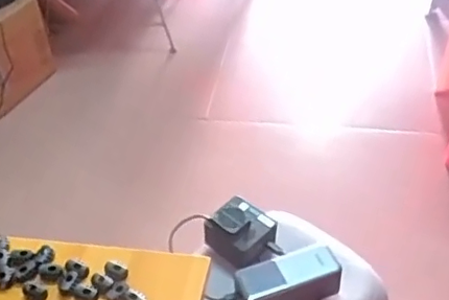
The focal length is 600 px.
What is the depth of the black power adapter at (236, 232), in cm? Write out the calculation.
Edges: (215, 211), (263, 252)
Real size ~ 8.8 cm
Apparent size = sqrt((263 - 215)**2 + (252 - 211)**2) = 63 px
Distance from the camera = focal length * real size / apparent size = 600 * 8.8 / 63 = 83.8 cm
